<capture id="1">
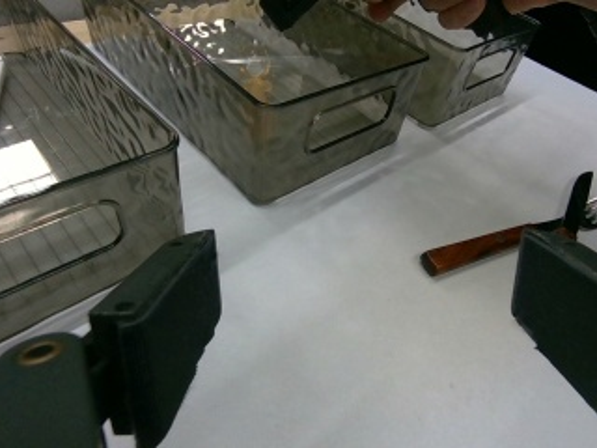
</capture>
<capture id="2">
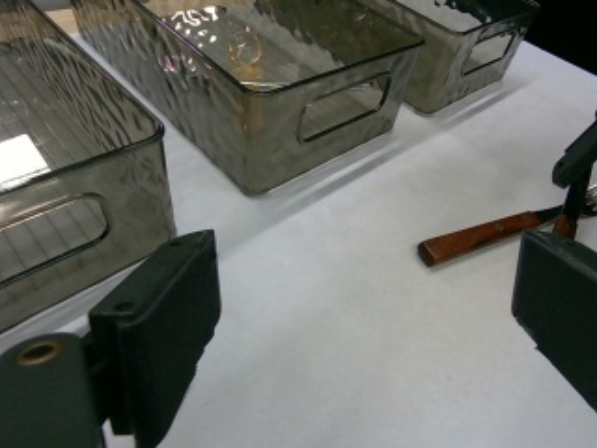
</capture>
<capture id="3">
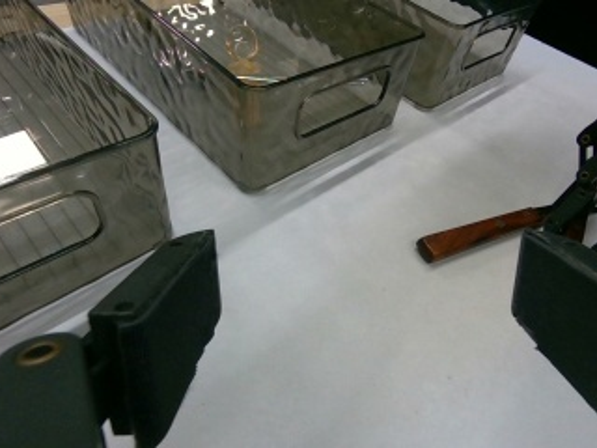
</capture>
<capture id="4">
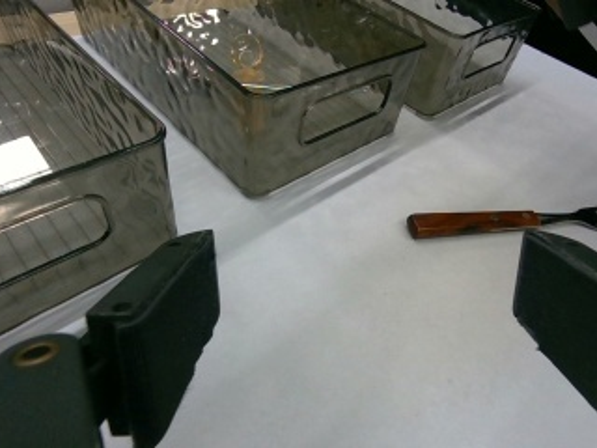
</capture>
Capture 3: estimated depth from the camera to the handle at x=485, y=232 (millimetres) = 248
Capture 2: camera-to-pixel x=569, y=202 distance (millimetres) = 285
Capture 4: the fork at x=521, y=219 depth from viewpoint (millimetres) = 268
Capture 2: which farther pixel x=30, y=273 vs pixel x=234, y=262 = pixel x=234, y=262
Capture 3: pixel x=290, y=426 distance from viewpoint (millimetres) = 176
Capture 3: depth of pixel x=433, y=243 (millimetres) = 237
